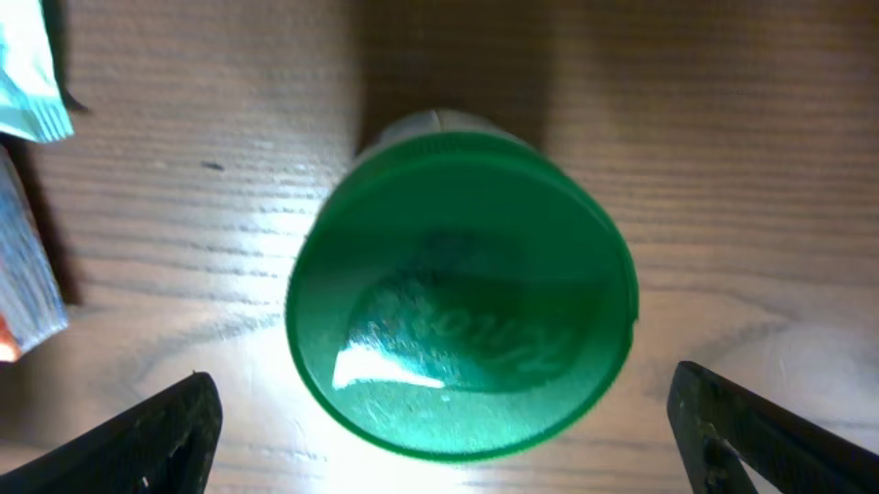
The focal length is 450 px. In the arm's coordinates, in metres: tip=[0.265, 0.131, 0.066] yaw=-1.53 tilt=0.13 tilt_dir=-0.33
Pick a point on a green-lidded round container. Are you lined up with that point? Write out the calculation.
Green-lidded round container: at (460, 330)
Where the gripper would land: (426, 274)
Gap right in the picture: about 0.005 m
Gap up in the picture: about 0.021 m (measured in the arm's xy plane; from this camera angle, the point appears below the landing spot)
Picture right, in the arm's axes = (cos(yaw), sin(yaw)) = (cos(-1.53), sin(-1.53)) = (0.041, -0.999)
Picture up, in the arm's axes = (-sin(yaw), cos(yaw)) = (0.999, 0.041)
Move = gap right * picture right + gap up * picture up = 0.005 * (0.041, -0.999) + 0.021 * (0.999, 0.041) = (0.021, -0.004) m
Goal = tip + move = (0.265, 0.131) + (0.021, -0.004) = (0.286, 0.127) m
Length of the move = sqrt(0.021^2 + (-0.004)^2) = 0.021 m
Lined up (within 0.02 m)? 0.021 >= 0.02, so no
